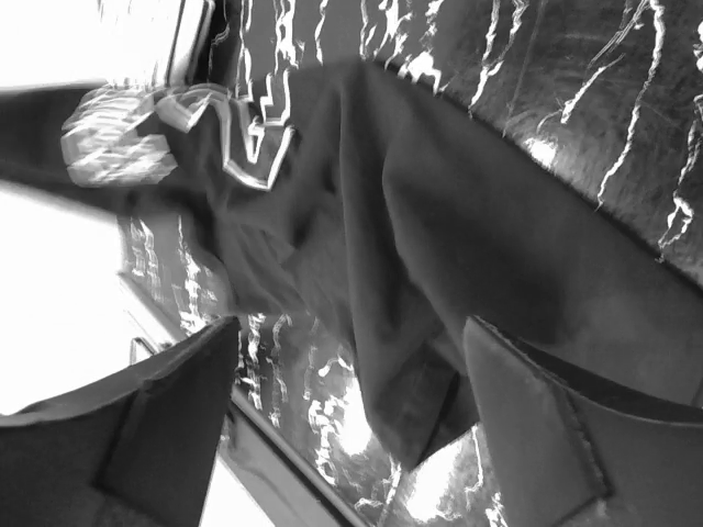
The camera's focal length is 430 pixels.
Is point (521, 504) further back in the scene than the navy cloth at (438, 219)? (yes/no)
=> no
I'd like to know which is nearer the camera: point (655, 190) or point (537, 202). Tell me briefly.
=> Between point (655, 190) and point (537, 202), the lens is nearest to point (655, 190).
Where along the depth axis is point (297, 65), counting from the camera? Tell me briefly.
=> Point (297, 65) is at a depth of 32.4 cm.
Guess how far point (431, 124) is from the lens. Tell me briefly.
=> Measured from the camera, point (431, 124) is 24.5 cm away.
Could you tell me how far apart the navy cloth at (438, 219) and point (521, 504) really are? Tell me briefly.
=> The actual distance between the navy cloth at (438, 219) and point (521, 504) is close to 16.6 cm.
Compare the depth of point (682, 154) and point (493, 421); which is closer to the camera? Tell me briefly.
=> From the camera's viewpoint, the closer of point (682, 154) and point (493, 421) is point (493, 421).
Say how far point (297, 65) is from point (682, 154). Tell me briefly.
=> The distance from point (297, 65) to point (682, 154) is 25.5 cm.
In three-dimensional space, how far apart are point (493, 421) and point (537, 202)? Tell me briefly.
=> The distance separating point (493, 421) and point (537, 202) is roughly 13.7 cm.
